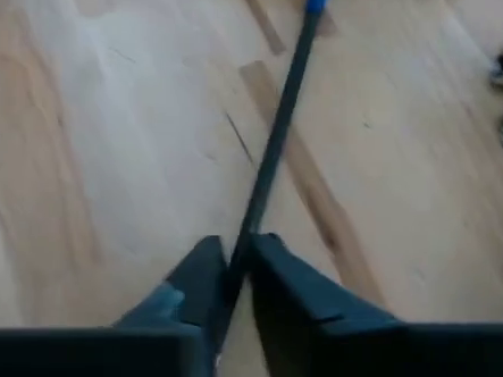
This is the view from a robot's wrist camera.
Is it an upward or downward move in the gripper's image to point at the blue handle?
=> Up.
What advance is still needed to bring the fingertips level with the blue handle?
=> 3.3cm.
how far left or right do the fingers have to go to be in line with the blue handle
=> 2.4cm right.
